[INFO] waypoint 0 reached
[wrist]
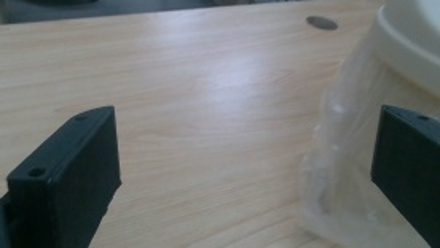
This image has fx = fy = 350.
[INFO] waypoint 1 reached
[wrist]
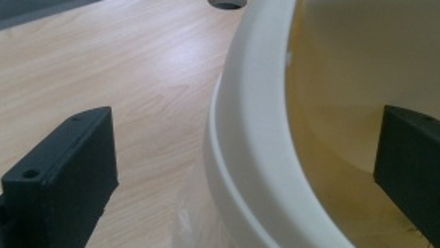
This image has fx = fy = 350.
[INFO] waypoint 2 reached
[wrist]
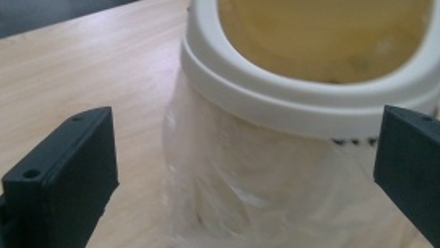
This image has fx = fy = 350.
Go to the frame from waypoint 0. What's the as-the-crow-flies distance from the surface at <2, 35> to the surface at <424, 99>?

40.7 cm.

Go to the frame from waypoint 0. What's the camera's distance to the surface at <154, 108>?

31.1 cm.

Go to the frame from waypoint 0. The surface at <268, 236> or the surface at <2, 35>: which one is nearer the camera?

The surface at <268, 236>.

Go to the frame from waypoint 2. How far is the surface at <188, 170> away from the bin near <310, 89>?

9.3 cm.

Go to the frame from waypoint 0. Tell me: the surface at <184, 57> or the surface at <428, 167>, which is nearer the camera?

The surface at <428, 167>.

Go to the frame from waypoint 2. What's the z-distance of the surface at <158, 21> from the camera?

47.7 cm.

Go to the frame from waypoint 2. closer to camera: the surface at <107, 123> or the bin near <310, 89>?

The surface at <107, 123>.

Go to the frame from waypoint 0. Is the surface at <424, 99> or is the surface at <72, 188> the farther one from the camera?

The surface at <424, 99>.

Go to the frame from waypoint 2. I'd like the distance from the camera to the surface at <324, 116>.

13.7 cm.

